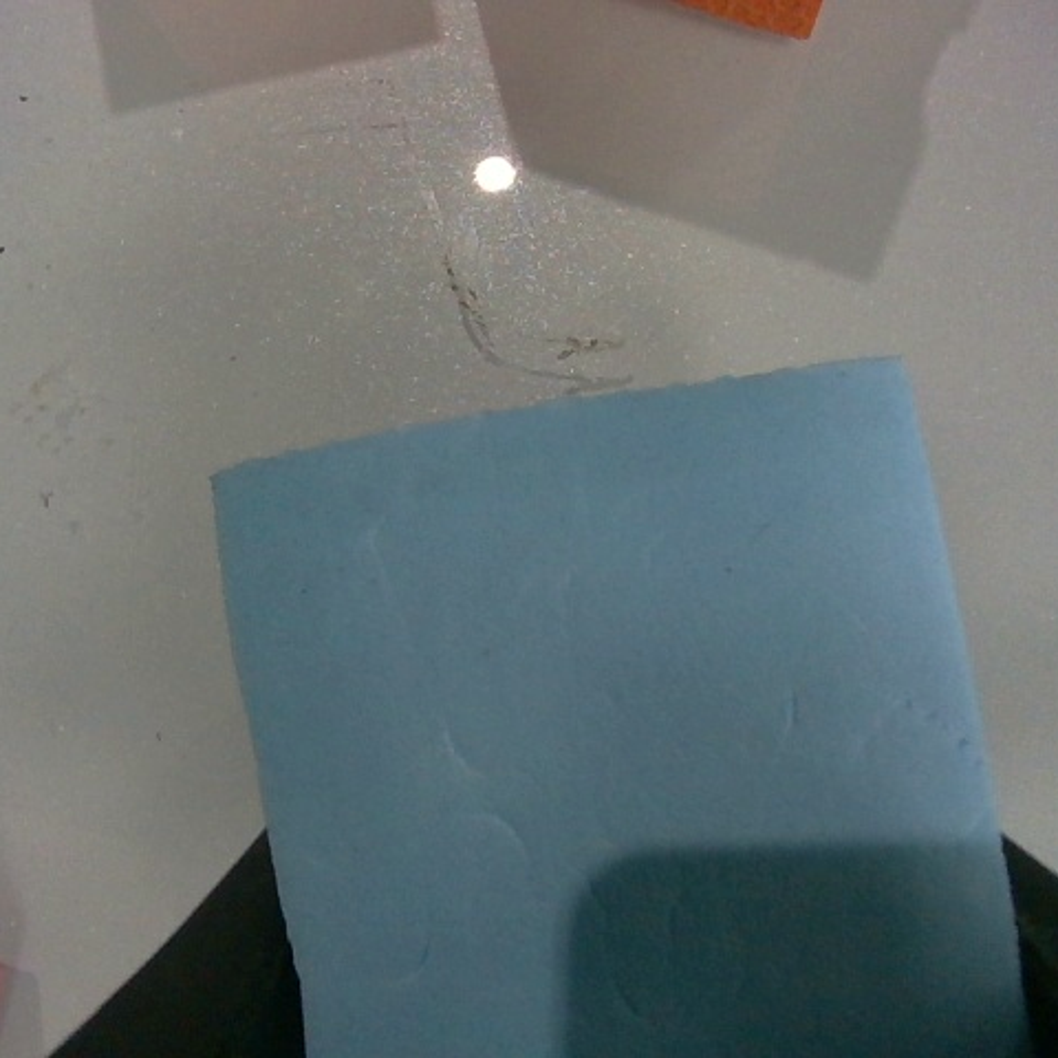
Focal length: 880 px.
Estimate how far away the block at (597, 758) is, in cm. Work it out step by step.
Physical size: about 5.4 cm
Edges: (268, 811), (973, 699)
Size in the image = sqrt((973 - 268)^2 + (811 - 699)^2) = 714 px
Depth = focal length * physical size / size in the image = 880 * 5.4 / 714 = 6.7 cm
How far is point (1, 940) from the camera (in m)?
0.151
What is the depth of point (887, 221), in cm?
14.2
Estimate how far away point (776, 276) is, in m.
0.144
